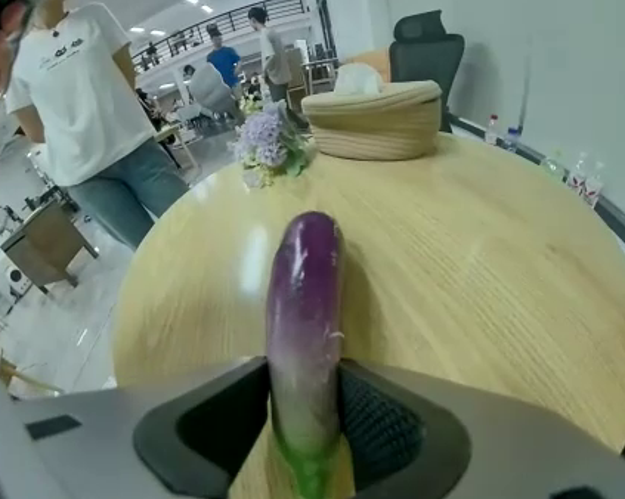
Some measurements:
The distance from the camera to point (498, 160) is 28cm.
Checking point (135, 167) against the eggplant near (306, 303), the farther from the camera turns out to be point (135, 167).
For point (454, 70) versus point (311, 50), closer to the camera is point (454, 70).
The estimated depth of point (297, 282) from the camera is 11cm.
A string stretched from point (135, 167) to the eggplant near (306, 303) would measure 75cm.
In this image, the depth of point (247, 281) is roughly 18cm.
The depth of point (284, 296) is 11cm.
